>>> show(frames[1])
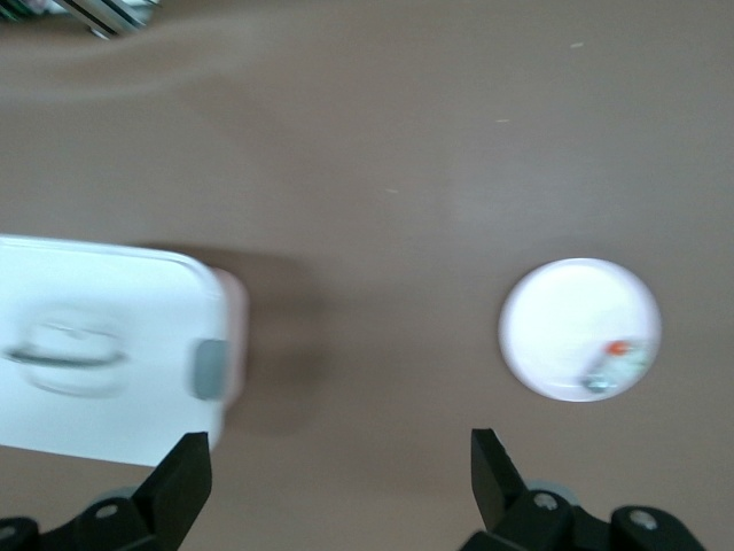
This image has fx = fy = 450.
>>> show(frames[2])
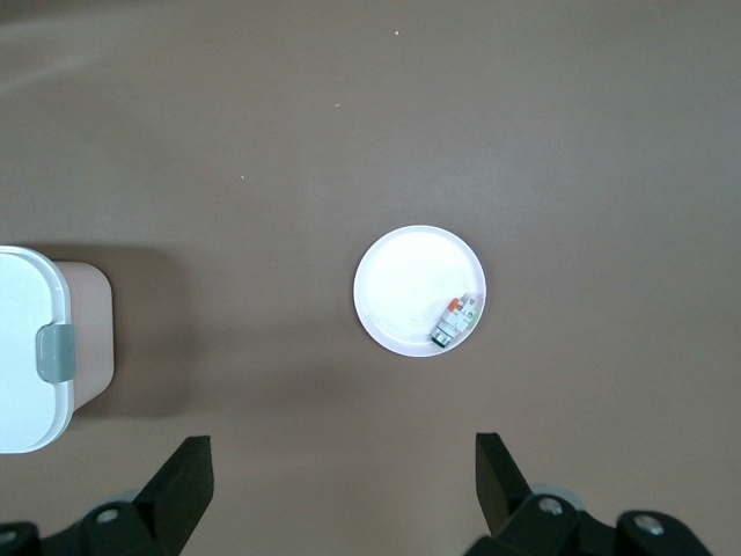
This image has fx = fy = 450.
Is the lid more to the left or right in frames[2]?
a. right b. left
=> b
